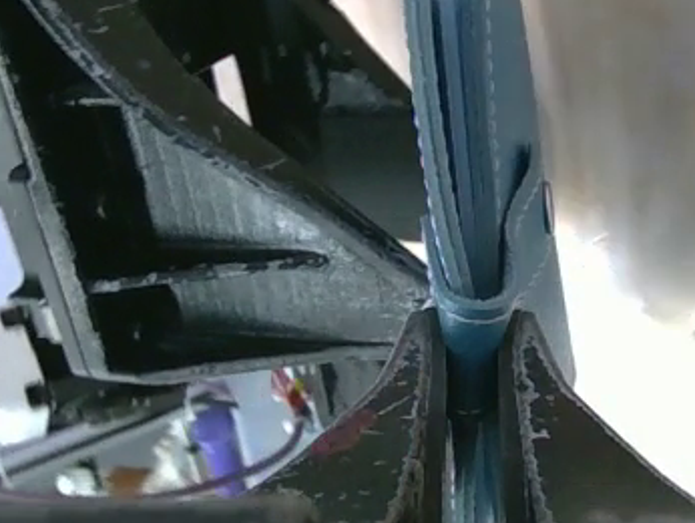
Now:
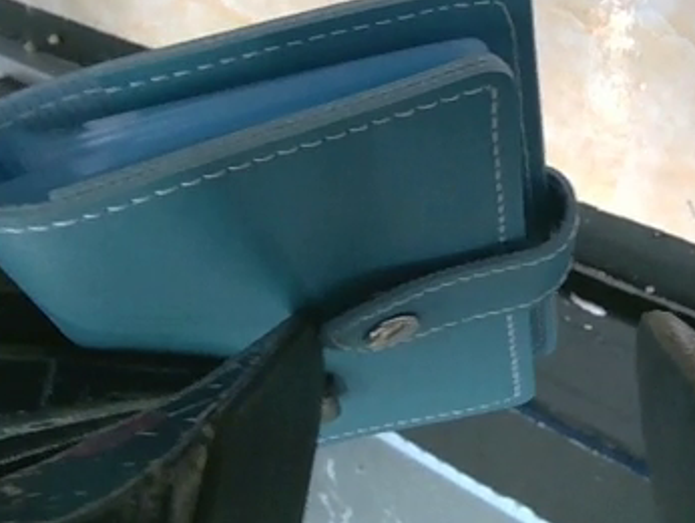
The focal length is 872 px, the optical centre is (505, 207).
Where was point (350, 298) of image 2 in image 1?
moved
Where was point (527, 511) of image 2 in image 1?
out of view
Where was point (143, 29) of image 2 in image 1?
hidden
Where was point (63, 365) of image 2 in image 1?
moved
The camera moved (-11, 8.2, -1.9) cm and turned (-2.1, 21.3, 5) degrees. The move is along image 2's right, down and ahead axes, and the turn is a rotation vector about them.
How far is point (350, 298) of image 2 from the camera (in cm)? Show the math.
Same point in image 1: it moved, so can't triangulate
Depth ≈ 13.5 cm
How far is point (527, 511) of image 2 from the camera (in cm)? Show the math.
Same point in image 1: out of view, so can't triangulate
Depth ≈ 38.2 cm
